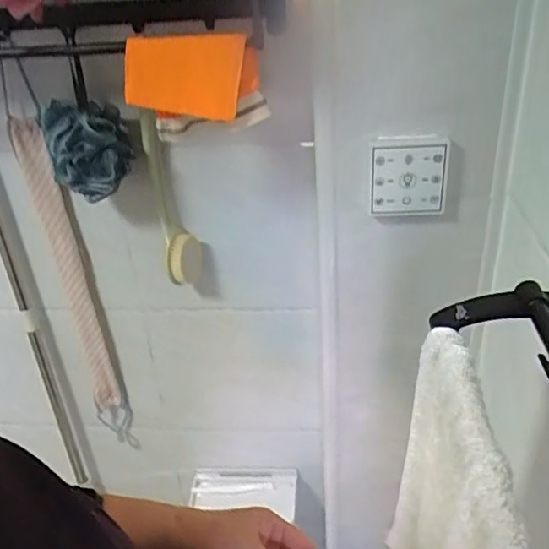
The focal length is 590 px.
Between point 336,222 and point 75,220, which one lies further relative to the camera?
point 75,220

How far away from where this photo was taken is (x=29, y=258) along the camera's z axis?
97.0cm

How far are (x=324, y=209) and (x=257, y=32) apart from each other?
0.21 m

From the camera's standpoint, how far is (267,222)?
915 mm

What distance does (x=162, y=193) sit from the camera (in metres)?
0.90

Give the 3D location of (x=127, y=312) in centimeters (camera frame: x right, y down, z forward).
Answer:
(-25.9, 6.7, 102.5)

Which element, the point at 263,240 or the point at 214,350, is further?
the point at 214,350

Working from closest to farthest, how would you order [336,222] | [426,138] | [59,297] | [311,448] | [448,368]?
[448,368], [426,138], [336,222], [59,297], [311,448]

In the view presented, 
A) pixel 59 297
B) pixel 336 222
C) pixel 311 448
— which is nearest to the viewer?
pixel 336 222

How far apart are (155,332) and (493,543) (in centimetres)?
80.9

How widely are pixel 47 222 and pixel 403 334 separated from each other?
22.57 inches

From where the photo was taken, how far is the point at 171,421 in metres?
1.17

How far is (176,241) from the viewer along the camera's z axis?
908 millimetres

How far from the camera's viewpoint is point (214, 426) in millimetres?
1188

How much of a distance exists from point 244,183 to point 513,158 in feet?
1.29

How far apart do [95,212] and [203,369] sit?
1.269ft

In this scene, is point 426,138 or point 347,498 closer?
point 426,138

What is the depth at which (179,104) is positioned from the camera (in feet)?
2.05

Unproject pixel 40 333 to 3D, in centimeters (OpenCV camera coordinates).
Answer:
(-41.9, 10.5, 104.6)

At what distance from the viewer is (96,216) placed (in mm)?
922

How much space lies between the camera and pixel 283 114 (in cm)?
74.4

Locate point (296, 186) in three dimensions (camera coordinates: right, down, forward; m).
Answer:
(0.031, -0.129, 0.855)

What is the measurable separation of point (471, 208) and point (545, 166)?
0.10 m
